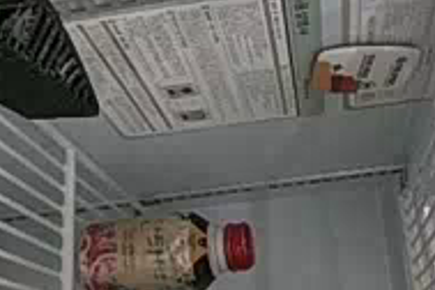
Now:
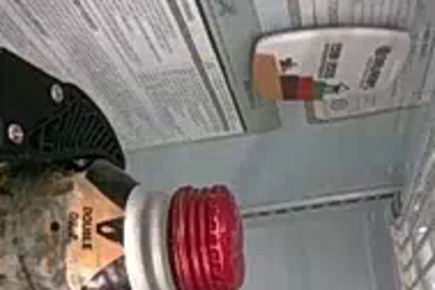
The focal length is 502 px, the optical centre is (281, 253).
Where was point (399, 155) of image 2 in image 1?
[408, 136]
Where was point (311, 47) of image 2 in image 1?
[354, 57]
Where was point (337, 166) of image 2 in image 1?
[360, 144]
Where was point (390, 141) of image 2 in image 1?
[401, 125]
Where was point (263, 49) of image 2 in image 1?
[322, 58]
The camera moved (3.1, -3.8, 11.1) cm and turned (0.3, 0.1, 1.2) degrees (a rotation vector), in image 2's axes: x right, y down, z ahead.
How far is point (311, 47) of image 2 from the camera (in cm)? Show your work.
Match in image 1: (354, 57)
Lens distortion: small
With the camera's turn undone = (354, 57) rotated by (-0.3, -0.1, -1.2) degrees = (349, 59)
Shift in x = 349 − 311 = 38 px
Pixels from centre = 349 − 281 = 68 px
Depth = (focal length × move right − pixels from centre × move ahead) ÷ shift = (502 × 3.1 − 68 × 11.1) ÷ 38 = (1556.2 − 754.8) ÷ 38 = 801.4 ÷ 38 = 21.1 cm
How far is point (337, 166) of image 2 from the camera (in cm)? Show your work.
Match in image 1: (360, 144)
Lens distortion: small
With the camera's turn undone = (360, 144) rotated by (-0.3, -0.1, -1.2) degrees = (357, 145)
Shift in y = 145 − 166 = -21 px
Pixels from centre = 145 − 253 = -108 px
Depth = (focal length × move down − pixels from centre × move ahead) ÷ shift = (502 × (-3.8) − (-108) × 11.1) ÷ (-21) = (-1907.6 − (-1198.8)) ÷ (-21) = -708.8 ÷ (-21) = 33.8 cm
